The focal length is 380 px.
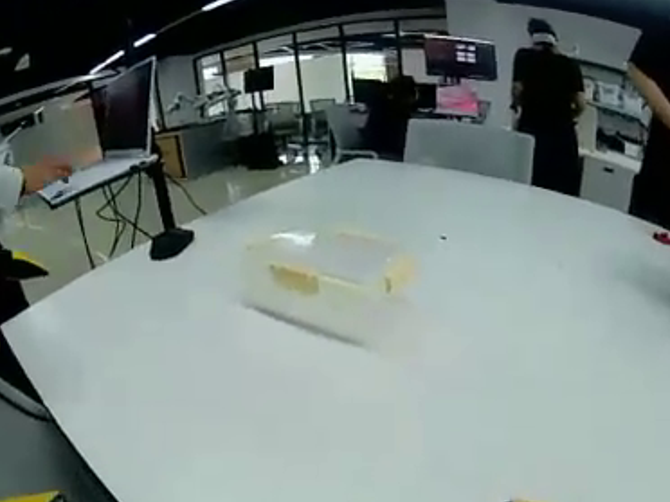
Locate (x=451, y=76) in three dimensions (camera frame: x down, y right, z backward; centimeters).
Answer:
(-146.0, 98.4, -280.9)

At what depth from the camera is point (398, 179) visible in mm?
1002

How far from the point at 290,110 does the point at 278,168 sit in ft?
3.258

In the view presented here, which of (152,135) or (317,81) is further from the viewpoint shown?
(317,81)

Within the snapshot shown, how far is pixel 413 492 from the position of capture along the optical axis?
8.74 inches

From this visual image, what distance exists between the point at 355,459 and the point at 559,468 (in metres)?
0.167

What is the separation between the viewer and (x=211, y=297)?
0.478m

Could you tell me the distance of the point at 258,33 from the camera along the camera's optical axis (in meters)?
4.881

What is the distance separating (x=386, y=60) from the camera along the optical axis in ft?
14.693

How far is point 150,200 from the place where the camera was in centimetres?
378.9

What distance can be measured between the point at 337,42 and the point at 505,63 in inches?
87.26

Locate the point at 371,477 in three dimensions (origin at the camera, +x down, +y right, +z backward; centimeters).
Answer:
(15.9, 3.1, -23.5)

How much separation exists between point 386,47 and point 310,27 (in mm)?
1098

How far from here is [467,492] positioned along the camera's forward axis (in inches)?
8.59

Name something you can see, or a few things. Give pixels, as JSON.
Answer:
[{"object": "container", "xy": [330, 272]}]

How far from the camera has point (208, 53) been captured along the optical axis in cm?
515.3

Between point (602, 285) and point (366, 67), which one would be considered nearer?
point (602, 285)
